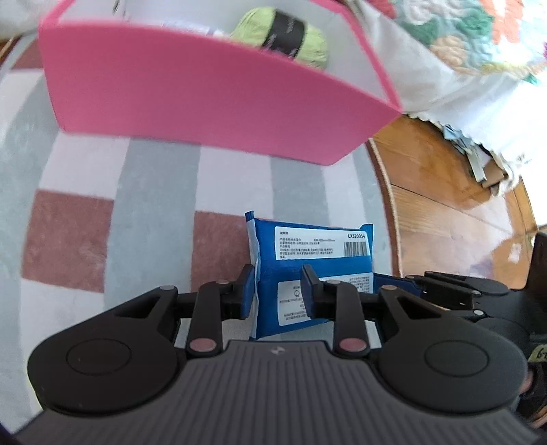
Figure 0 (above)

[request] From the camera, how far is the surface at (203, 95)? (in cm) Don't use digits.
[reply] sixteen centimetres
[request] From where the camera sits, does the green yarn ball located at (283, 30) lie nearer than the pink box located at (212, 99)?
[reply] no
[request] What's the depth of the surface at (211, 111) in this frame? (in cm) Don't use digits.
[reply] seventeen centimetres
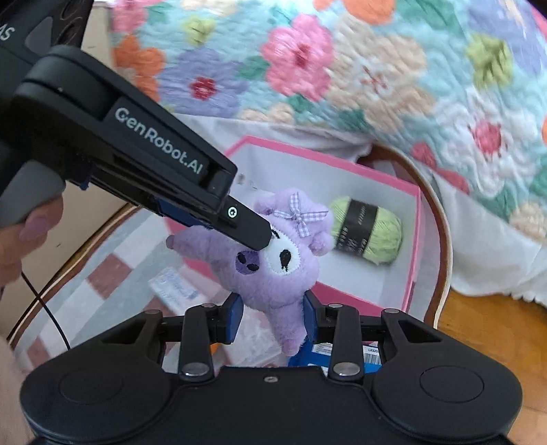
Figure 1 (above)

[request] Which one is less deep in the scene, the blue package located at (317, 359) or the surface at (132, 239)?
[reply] the blue package located at (317, 359)
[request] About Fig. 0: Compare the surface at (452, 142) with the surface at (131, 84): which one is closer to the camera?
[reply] the surface at (131, 84)
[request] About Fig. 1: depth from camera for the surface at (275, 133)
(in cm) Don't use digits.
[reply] forty-five centimetres
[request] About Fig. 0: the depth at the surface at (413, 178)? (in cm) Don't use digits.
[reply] thirty-nine centimetres
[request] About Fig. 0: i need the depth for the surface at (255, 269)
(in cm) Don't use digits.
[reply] sixteen centimetres
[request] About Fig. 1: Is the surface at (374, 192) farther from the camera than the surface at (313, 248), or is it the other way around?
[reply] the surface at (374, 192)
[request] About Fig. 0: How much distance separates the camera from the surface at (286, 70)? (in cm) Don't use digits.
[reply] fourteen centimetres
